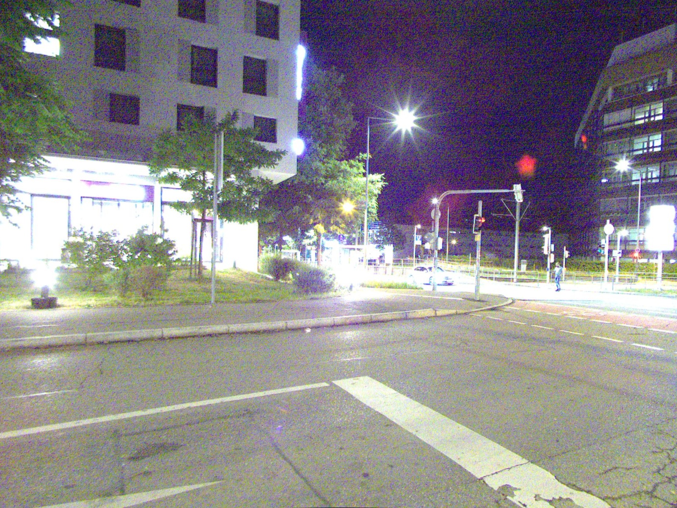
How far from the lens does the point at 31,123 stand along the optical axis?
7615mm

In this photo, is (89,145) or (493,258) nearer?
(89,145)

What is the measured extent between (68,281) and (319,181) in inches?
845

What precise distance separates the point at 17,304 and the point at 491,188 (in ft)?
72.6

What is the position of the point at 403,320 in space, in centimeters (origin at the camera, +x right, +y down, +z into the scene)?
(144, 140, 914)

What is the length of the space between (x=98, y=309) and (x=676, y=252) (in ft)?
206

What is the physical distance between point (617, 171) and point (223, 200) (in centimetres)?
6067

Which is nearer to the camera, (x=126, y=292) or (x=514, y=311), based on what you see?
(x=126, y=292)

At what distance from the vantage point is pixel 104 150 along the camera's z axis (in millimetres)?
16163

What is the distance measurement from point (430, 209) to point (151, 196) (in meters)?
13.9

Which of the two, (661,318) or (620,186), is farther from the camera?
(620,186)

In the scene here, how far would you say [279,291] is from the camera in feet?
38.6

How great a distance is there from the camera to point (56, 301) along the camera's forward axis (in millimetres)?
8379

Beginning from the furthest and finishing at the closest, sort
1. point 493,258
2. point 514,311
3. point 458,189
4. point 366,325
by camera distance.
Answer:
point 493,258 > point 458,189 > point 514,311 > point 366,325

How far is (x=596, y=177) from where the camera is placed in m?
58.4

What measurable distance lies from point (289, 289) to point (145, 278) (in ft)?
13.8

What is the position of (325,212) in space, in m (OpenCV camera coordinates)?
(-1.08, -3.25, 33.90)

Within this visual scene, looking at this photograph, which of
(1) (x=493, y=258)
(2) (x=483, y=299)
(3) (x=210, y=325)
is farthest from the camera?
(1) (x=493, y=258)

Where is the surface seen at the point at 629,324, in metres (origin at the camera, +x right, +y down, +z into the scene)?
(6.75, 1.55, 9.52)

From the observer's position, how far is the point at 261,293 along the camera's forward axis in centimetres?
1097

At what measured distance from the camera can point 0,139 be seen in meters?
9.70

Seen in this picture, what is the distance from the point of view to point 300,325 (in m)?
8.10

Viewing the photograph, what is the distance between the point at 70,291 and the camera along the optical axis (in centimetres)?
993
